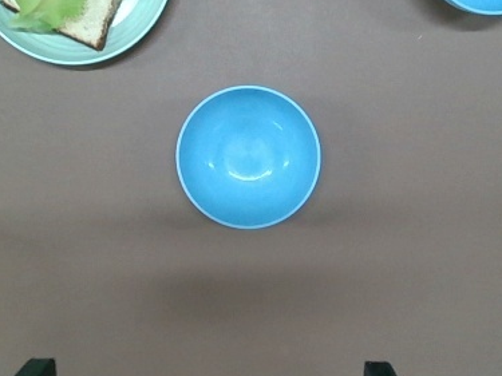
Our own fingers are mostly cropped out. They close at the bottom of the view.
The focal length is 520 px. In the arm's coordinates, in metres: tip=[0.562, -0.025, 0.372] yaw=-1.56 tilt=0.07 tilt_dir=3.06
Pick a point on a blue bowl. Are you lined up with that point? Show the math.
Blue bowl: at (249, 158)
Going straight down, the gripper lands at: (237, 180)
Offset right in the picture ≈ 0.012 m
Offset up in the picture ≈ 0.022 m
Picture right, in the arm's axes = (cos(yaw), sin(yaw)) = (cos(-1.56), sin(-1.56)) = (0.011, -1.000)
Picture up, in the arm's axes = (-sin(yaw), cos(yaw)) = (1.000, 0.011)
Move = offset right × picture right + offset up × picture up = 0.012 × (0.011, -1.000) + 0.022 × (1.000, 0.011) = (0.022, -0.012) m
New position = tip + move = (0.562, -0.025) + (0.022, -0.012) = (0.584, -0.037) m
Length of the move = √(0.022² + (-0.012)²) = 0.025 m
Lined up (within 0.02 m)? 0.025 ≥ 0.02, so no
